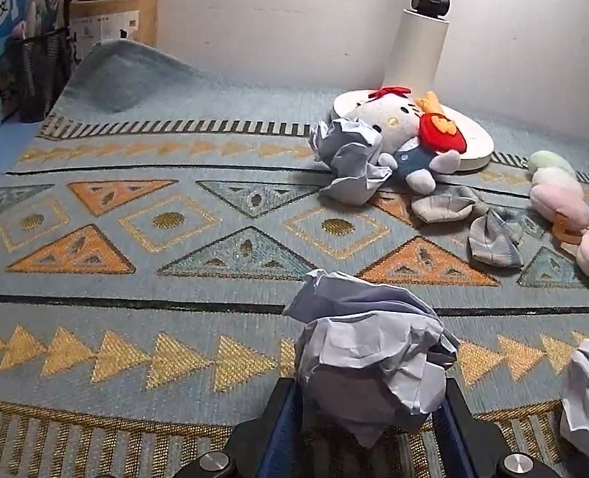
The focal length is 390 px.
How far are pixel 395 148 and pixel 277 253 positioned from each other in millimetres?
117

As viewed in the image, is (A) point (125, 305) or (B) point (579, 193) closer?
(A) point (125, 305)

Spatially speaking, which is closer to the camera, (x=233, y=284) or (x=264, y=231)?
(x=233, y=284)

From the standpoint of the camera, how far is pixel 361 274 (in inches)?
7.62

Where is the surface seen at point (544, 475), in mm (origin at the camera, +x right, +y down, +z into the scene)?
(50, 48, 57)

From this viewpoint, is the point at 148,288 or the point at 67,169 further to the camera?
the point at 67,169

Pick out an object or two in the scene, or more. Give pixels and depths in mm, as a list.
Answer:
- desk lamp (435, 11): 299 mm

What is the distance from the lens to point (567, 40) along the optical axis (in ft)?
1.146

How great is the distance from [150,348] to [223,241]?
7.4 centimetres

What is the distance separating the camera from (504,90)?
40.2 centimetres

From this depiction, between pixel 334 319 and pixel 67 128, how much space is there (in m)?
0.331

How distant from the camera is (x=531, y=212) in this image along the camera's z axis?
0.265m

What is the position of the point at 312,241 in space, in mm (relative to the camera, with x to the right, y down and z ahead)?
(10, 2, 211)

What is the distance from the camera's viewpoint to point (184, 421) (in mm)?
127

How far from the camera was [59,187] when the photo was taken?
241mm

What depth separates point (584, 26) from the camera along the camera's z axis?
0.332 m

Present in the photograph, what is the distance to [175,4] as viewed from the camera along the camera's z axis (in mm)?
349

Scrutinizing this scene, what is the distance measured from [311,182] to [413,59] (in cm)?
17.4
